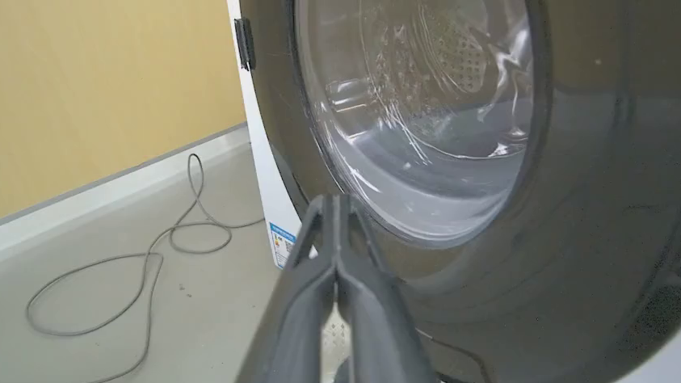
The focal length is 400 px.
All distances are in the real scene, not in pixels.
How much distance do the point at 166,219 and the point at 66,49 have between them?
0.447 m

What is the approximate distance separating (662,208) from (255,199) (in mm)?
960

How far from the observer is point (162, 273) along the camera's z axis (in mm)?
827

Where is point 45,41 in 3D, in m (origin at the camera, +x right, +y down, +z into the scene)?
(-0.639, -0.325, 0.816)

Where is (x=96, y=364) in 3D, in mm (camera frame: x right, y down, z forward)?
(-411, 292, 648)

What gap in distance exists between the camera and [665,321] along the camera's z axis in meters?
0.155

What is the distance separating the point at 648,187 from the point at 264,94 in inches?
16.88

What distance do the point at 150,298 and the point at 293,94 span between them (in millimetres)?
541

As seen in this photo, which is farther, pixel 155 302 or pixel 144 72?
pixel 144 72

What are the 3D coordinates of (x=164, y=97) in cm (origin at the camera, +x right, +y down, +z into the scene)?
(-48.0, -25.6, 105.6)

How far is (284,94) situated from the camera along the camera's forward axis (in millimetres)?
488

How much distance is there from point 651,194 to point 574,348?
0.287 feet

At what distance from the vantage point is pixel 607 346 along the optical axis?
0.178 meters

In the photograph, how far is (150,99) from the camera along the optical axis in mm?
1029

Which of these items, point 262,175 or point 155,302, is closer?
point 262,175

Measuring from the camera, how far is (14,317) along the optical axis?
28.86 inches

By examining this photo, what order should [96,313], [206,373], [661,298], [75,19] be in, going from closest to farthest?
[661,298], [206,373], [96,313], [75,19]

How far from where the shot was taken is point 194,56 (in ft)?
3.513

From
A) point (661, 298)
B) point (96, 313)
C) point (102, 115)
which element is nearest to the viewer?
point (661, 298)

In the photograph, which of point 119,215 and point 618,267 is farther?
point 119,215

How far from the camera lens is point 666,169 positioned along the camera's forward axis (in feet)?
0.473

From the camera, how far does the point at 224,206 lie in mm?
1025

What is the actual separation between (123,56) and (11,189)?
1.317ft
